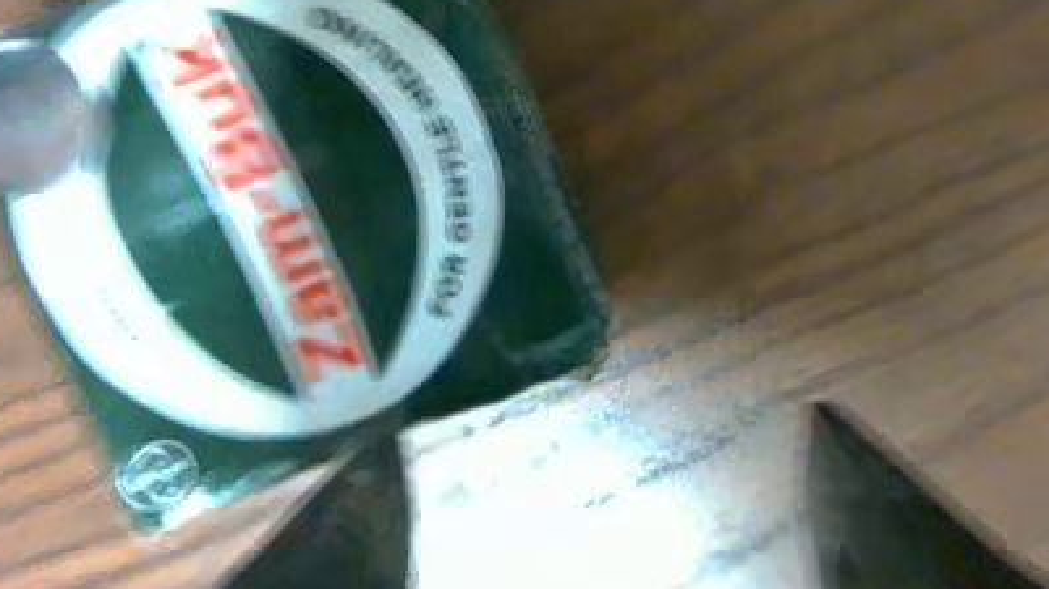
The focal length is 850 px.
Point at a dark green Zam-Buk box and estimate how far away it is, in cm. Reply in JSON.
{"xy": [307, 263], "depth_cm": 9.9}
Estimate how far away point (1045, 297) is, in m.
0.125
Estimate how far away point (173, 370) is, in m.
0.101
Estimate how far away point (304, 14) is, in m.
0.095
